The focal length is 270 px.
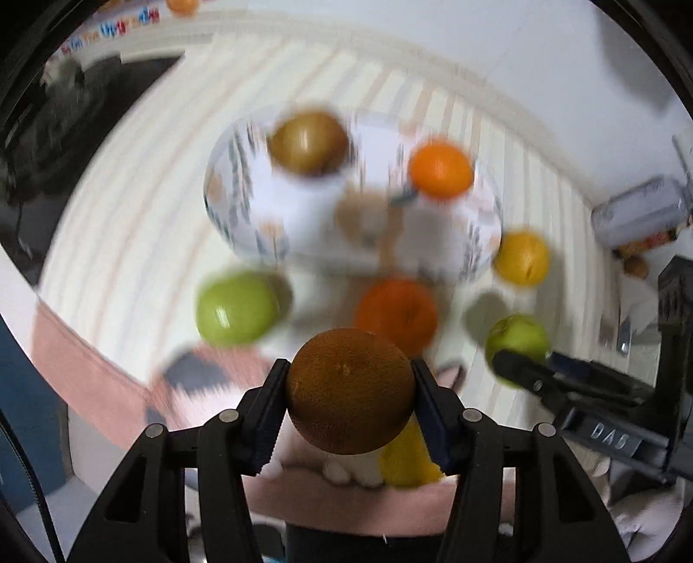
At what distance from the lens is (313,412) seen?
88 millimetres

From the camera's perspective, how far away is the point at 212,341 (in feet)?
0.538

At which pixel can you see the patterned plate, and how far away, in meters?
[302, 234], 0.213 meters

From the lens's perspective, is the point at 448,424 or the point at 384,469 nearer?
the point at 448,424

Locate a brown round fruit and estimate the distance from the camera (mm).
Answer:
(349, 390), 87 mm

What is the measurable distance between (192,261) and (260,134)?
5.26 inches

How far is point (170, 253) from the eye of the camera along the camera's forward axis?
0.199 metres

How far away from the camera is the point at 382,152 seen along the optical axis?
0.784 feet

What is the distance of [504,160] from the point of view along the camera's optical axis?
28.8 centimetres

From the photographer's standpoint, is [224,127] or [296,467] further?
[224,127]

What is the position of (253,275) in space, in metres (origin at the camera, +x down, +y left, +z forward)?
(-0.013, 0.066, 0.175)

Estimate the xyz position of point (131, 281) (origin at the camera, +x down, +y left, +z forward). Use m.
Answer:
(-0.012, 0.202, 0.188)

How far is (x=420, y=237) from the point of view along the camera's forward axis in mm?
233

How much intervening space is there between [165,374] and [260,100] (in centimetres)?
30.4

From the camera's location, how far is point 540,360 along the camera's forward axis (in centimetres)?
14.4

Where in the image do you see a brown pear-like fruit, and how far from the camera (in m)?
[308, 143], 0.171 m

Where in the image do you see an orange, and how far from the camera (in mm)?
(441, 167), 198 mm

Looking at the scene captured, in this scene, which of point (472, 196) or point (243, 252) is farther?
point (472, 196)

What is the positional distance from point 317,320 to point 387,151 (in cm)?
18.0

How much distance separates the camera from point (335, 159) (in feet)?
0.613

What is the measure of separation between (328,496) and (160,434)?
200 mm
